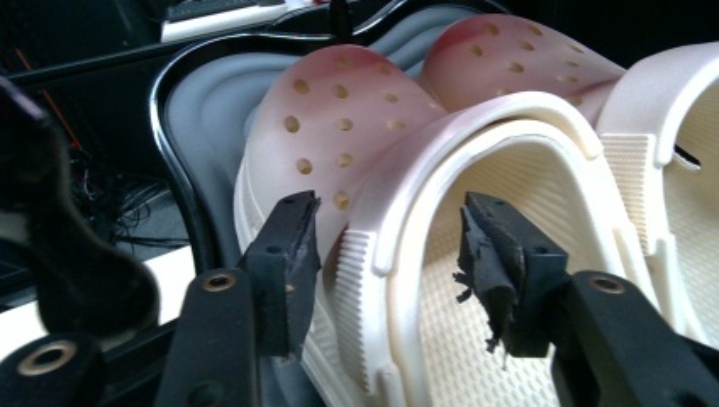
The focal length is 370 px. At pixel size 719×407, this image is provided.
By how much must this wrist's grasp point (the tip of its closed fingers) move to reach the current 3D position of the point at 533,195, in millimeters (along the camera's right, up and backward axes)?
(59, 11, -31)

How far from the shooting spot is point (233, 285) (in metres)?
0.069

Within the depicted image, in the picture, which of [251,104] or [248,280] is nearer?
[248,280]

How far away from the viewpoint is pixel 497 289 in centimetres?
7.5

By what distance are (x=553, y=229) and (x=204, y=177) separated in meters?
0.182

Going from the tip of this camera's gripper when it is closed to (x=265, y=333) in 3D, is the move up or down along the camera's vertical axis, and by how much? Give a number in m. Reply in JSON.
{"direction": "down", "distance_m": 0.018}

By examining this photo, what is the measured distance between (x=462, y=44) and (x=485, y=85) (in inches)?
1.26

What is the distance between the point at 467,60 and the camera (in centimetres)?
18.4

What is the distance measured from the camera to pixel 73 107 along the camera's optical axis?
1527mm

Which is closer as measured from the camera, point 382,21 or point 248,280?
point 248,280

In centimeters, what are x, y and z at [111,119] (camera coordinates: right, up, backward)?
(-107.0, 36.3, -157.3)

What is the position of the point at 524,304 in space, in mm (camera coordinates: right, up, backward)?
(32, -20, -71)

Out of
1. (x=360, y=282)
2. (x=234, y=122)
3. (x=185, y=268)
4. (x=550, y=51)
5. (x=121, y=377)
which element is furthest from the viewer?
(x=185, y=268)

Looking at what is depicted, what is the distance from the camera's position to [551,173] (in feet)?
0.408

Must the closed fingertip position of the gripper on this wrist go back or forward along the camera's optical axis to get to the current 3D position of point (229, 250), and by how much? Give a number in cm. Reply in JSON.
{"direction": "forward", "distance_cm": 8.1}

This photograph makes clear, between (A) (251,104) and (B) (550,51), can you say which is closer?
(B) (550,51)

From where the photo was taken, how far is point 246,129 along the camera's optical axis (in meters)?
0.233

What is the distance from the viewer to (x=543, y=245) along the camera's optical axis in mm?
73

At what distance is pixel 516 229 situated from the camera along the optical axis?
0.264 ft

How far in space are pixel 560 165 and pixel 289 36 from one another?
0.687 ft

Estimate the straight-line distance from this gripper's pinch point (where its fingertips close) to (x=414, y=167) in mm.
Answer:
28

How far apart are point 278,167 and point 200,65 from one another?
147 mm

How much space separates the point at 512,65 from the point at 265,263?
15.9 cm

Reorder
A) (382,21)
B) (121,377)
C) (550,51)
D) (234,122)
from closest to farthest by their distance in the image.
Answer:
(121,377)
(550,51)
(234,122)
(382,21)

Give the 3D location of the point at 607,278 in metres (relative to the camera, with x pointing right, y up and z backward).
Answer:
(0.047, -0.014, -0.069)

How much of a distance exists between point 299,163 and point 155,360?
95mm

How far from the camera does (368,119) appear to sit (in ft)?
0.539
